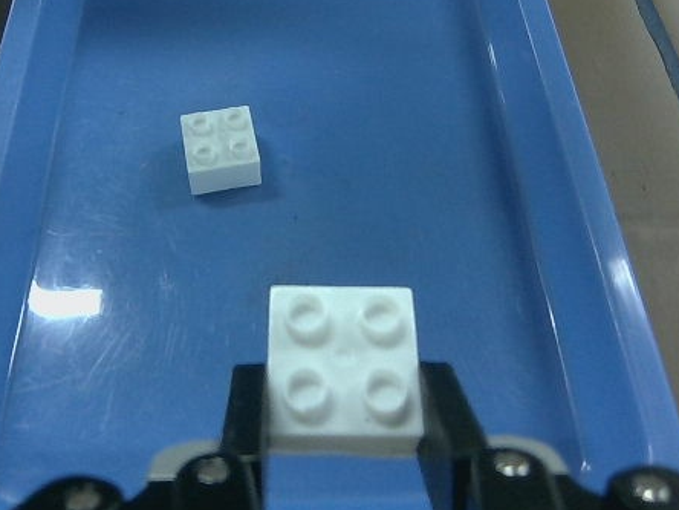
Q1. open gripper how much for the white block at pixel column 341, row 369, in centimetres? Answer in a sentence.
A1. The true width of the white block at pixel column 341, row 369 is 3.1 cm.

